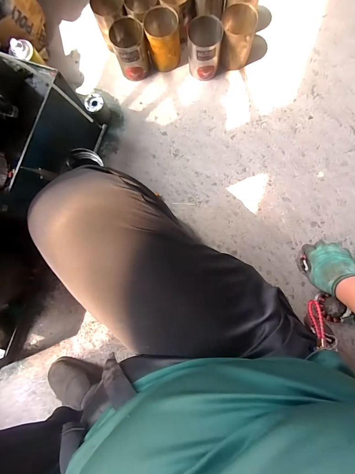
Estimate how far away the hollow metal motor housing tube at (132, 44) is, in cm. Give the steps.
Opposite edges: (121, 17), (139, 81)
Physical span ≈ 18.7 cm
Apparent span = √((139 - 121)² + (81 - 17)²) = 66 px
Focal length ≈ 270 px
Distance from the camera = focal length × physical span / apparent span = 270 × 18.7 / 66 = 76.5 cm
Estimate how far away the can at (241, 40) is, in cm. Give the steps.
Opposite edges: (239, 2), (238, 69)
Physical span ≈ 18.8 cm
Apparent span = √((239 - 238)² + (69 - 2)²) = 67 px
Distance from the camera = focal length × physical span / apparent span = 270 × 18.8 / 67 = 75.8 cm
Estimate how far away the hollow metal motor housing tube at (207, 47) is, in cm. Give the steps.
Opposite edges: (206, 14), (203, 81)
Physical span ≈ 18.6 cm
Apparent span = √((206 - 203)² + (81 - 14)²) = 67 px
Distance from the camera = focal length × physical span / apparent span = 270 × 18.6 / 67 = 75.0 cm
